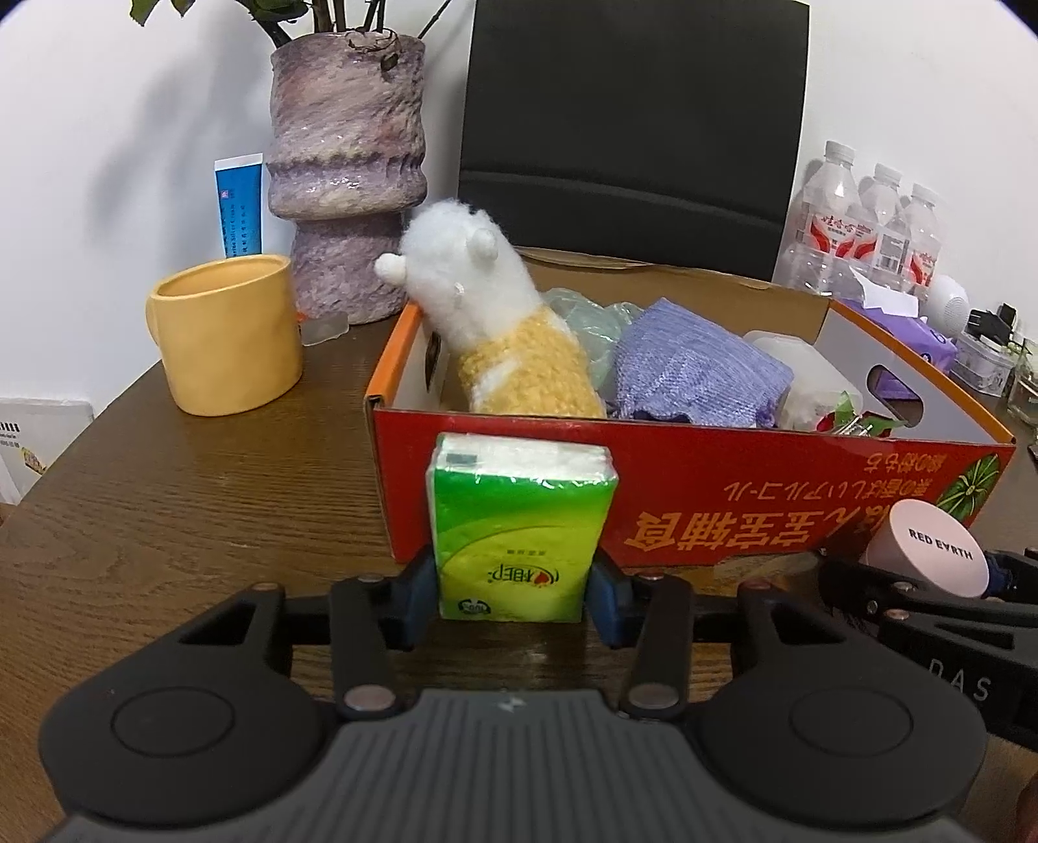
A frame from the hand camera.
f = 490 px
<question>What would the coordinates of the purple woven pouch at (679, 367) be in the camera's reference frame (x right, y down, z forward), in cm?</question>
<answer>(7.8, -3.3, 21.7)</answer>
<question>What is the position of the plush toy expressed in the camera frame? Axes: x right, y down, z forward. Answer in cm.</question>
<answer>(0.3, -3.0, 19.1)</answer>
<question>how far is the yellow mug from the camera along each axis (x right, y down, z forward)? give three numbers in cm.</question>
<answer>(-16.1, -6.4, 22.6)</answer>
<question>Give the green tissue pack's coordinates in the camera frame, in cm, with axes x right, y down, z forward.</question>
<answer>(0.1, 1.9, 12.4)</answer>
